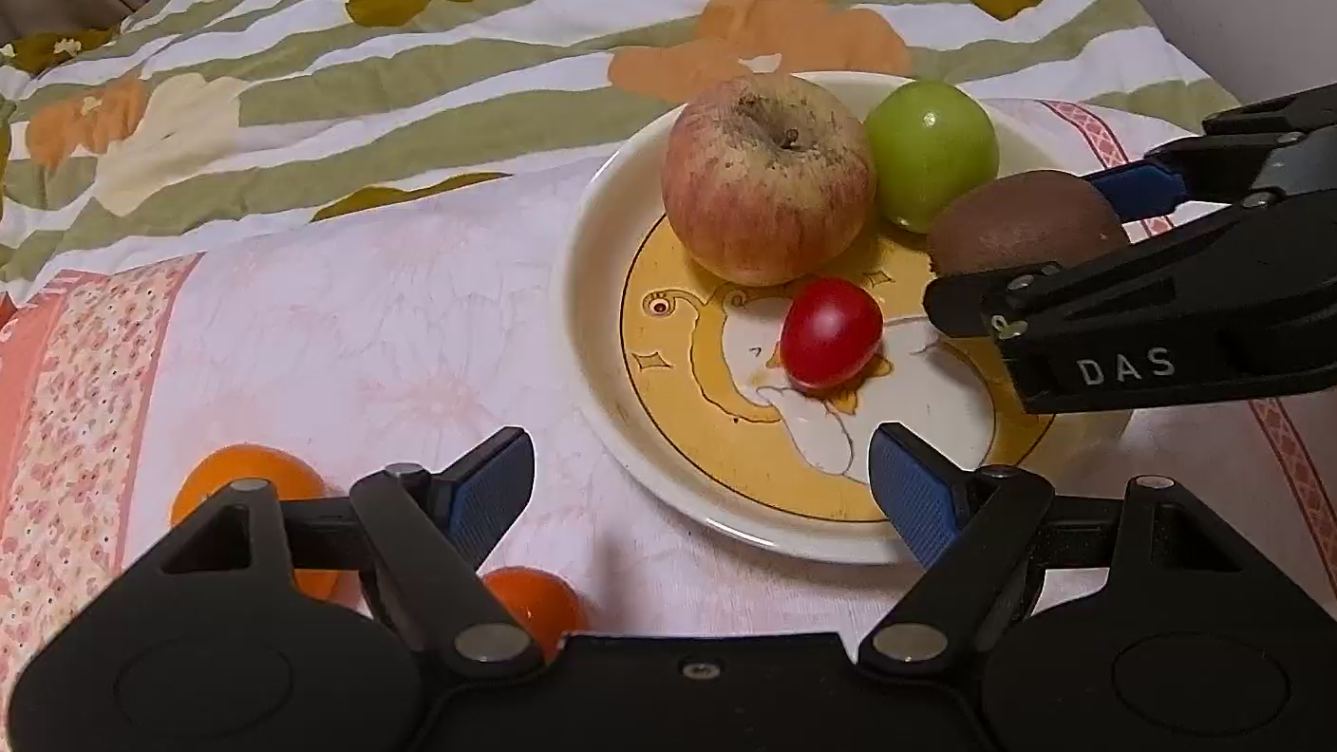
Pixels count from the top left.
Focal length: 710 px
the red tomato at (x=833, y=329) grip opening:
3 centimetres
the kiwi observed depth:
19 centimetres
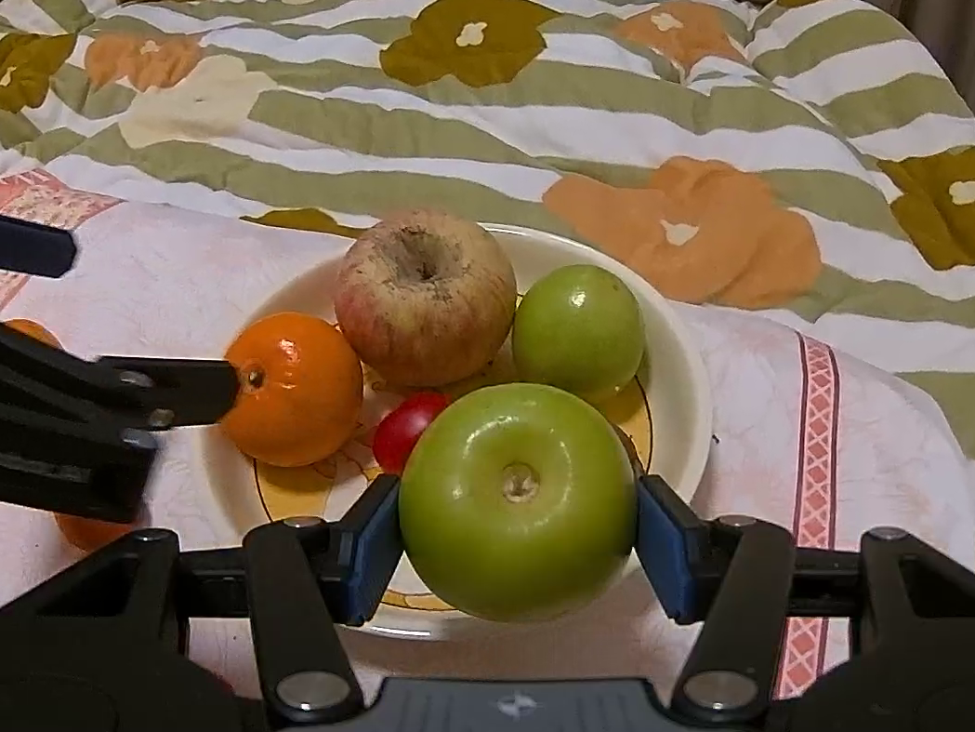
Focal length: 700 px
the big green apple at (x=516, y=489) grip opening:
4 centimetres
the big green apple at (x=516, y=489) observed depth:
12 centimetres
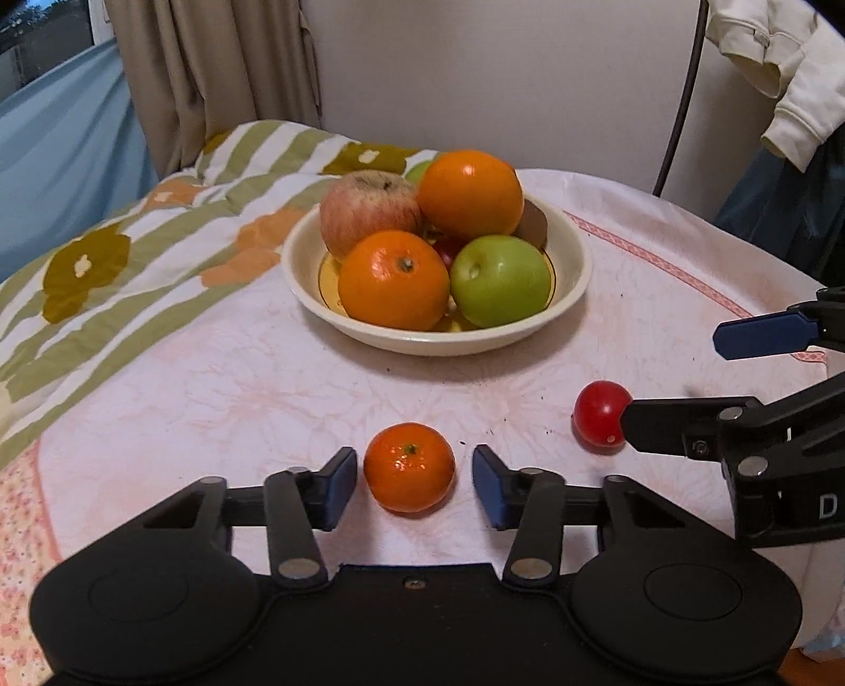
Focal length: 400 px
the cream bowl observed depth:
25 centimetres
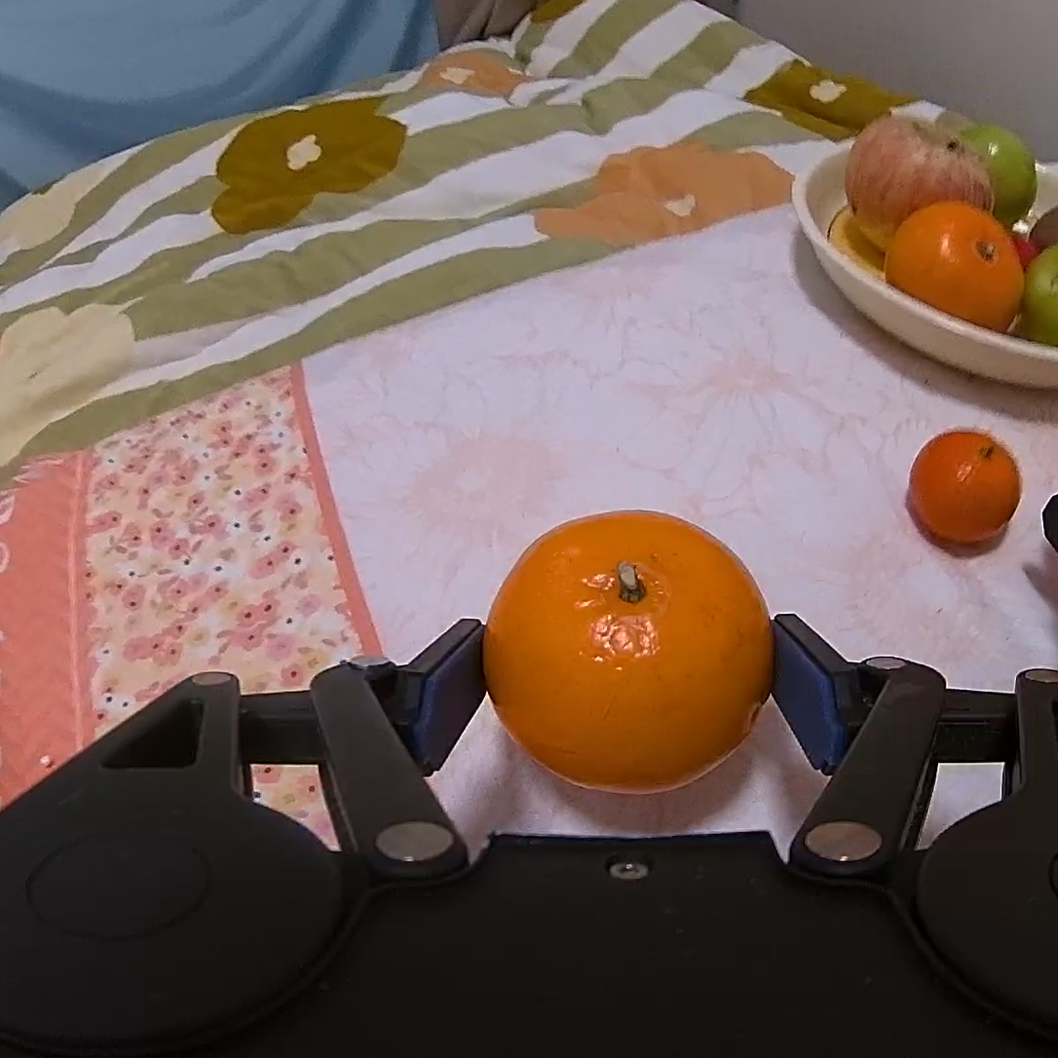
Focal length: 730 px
the large orange at (x=628, y=633) observed depth:
13 centimetres
